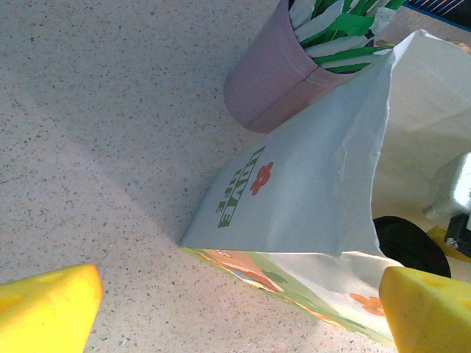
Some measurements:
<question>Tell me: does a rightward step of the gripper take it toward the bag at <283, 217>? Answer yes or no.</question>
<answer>yes</answer>
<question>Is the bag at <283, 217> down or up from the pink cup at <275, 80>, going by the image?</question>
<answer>down</answer>
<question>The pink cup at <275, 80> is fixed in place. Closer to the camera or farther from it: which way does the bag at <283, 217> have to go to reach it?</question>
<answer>farther</answer>
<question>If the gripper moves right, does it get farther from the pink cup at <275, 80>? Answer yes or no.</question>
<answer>no</answer>
